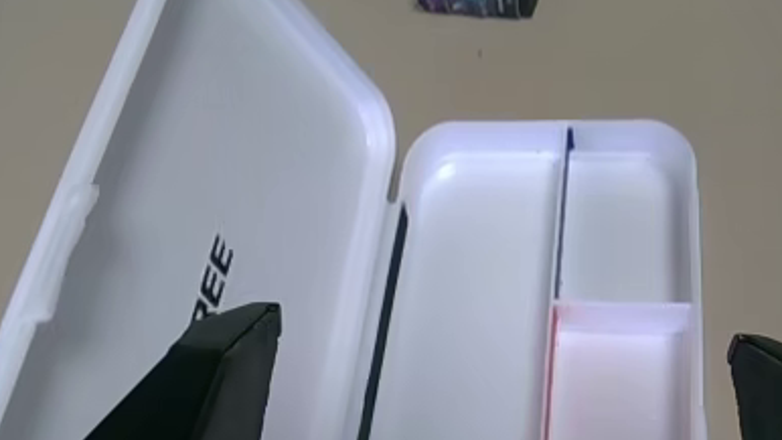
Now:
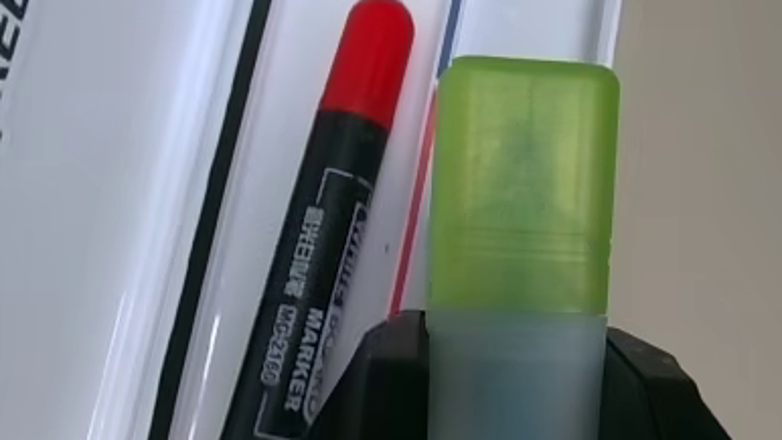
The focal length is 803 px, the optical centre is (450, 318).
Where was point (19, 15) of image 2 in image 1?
[224, 272]
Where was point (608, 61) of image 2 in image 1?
[698, 276]
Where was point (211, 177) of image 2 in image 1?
[361, 400]
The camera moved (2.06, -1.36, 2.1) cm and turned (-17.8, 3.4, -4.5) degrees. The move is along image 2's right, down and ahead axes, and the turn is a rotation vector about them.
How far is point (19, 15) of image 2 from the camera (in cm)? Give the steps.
Match in image 1: (224, 272)
Lens distortion: small
With the camera's turn undone = (224, 272) rotated by (17.8, -3.4, 4.5) degrees = (167, -17)
Disparity in x = 167 - 19 = 148 px
Pixels from centre = 167 - 450 = -283 px
Depth = (focal length * move right - pixels from centre * move ahead) / disparity = (803 * 2.06 - (-283) * 2.1) / 148 = (1654.18 - (-594.3)) / 148 = 2248.48 / 148 = 15.2 cm
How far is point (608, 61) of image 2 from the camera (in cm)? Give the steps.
Match in image 1: (698, 276)
Lens distortion: small
With the camera's turn undone = (698, 276) rotated by (17.8, -3.4, 4.5) degrees = (673, 36)
Disparity in x = 673 - 608 = 65 px
Pixels from centre = 673 - 450 = 223 px
Depth = (focal length * move right - pixels from centre * move ahead) / disparity = (803 * 2.06 - 223 * 2.1) / 65 = (1654.18 - 468.3) / 65 = 1185.88 / 65 = 18.2 cm
